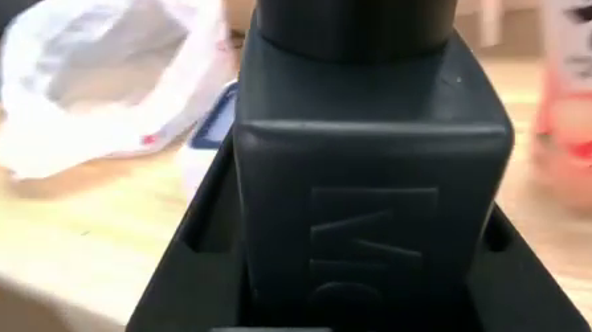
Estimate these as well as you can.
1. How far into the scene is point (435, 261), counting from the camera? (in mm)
68 millimeters
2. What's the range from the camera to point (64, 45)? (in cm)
60.8 centimeters
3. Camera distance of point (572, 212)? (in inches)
10.6 inches
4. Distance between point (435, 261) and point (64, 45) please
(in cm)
67.0 centimeters
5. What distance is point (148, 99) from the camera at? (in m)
0.439 meters
